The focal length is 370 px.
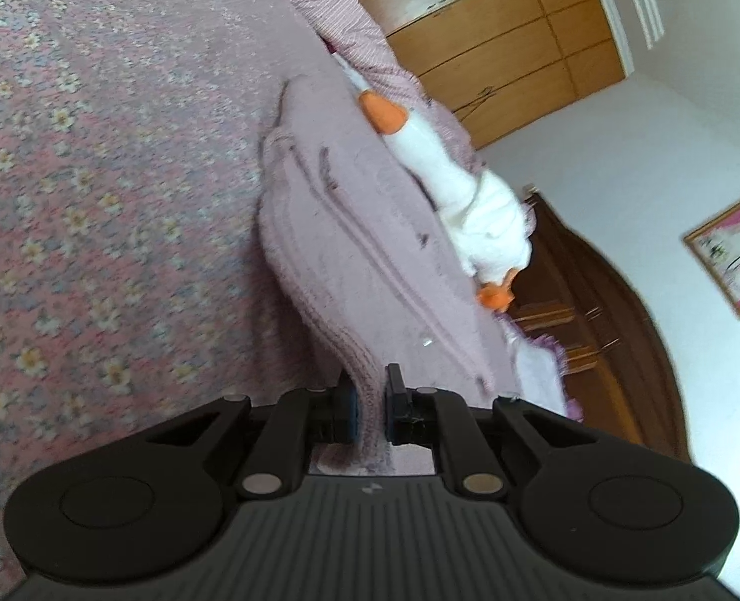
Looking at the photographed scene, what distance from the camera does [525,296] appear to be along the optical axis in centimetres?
165.8

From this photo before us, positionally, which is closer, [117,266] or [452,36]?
[117,266]

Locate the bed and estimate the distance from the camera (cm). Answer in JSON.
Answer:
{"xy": [98, 197], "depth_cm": 11.6}

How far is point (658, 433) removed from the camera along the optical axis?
3.478ft

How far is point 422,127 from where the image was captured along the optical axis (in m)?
0.81

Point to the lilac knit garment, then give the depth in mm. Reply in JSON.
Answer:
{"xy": [374, 251], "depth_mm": 362}

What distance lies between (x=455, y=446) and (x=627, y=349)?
1.68 metres

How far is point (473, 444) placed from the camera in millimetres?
75

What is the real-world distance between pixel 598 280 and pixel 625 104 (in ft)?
5.81

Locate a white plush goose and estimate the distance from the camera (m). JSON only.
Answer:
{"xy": [474, 205], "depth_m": 1.008}

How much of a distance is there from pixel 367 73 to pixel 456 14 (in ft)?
6.25

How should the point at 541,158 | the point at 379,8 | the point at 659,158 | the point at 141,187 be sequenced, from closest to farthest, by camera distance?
1. the point at 141,187
2. the point at 659,158
3. the point at 379,8
4. the point at 541,158

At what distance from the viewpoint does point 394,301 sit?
36.1 cm

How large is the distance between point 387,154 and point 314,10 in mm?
435

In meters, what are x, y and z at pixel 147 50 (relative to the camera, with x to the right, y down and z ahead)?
(-0.139, -0.154, 0.164)

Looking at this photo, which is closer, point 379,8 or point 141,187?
point 141,187

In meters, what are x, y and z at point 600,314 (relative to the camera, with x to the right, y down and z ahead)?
(1.069, 0.075, 1.515)

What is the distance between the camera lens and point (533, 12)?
199.0cm

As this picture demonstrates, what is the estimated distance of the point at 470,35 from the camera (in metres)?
2.17

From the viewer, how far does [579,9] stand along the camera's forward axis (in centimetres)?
191.7
